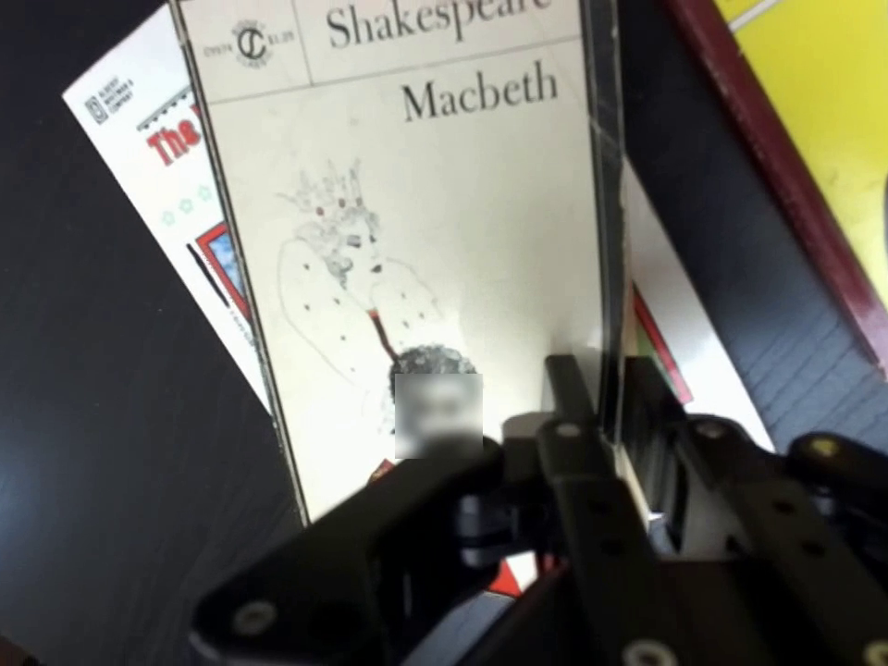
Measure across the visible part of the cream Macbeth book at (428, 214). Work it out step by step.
True size: about 11.1 cm
Endpoints: (242, 261), (620, 167)
Size in pixels = sqrt((620 - 242)^2 + (261 - 167)^2) = 390 px
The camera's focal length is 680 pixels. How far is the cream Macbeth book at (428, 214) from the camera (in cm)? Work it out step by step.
Distance from the camera = focal length * true size / size in pixels = 680 * 11.1 / 390 = 19.4 cm
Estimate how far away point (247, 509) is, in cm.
24.4
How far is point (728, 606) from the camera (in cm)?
8.7
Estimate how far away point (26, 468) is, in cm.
26.1
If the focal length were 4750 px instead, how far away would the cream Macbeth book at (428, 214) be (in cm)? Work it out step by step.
Distance from the camera = focal length * true size / size in pixels = 4750 * 11.1 / 390 = 135.2 cm
